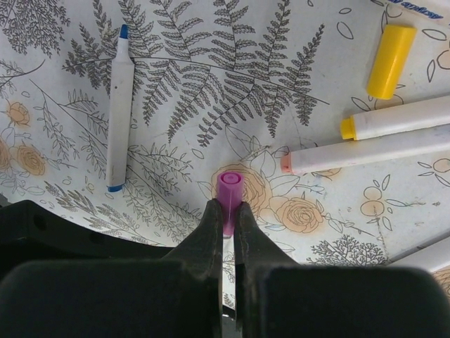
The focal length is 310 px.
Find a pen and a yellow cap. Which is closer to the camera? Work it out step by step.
Pen: pixel (123, 66), depth ≈ 17.1 cm
Yellow cap: pixel (398, 34), depth ≈ 12.7 cm
Comparison: 12.7 < 17.1
Closer to the camera: yellow cap
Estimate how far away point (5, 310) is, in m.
0.031
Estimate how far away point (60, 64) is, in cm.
19.3
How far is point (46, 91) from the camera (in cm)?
20.7
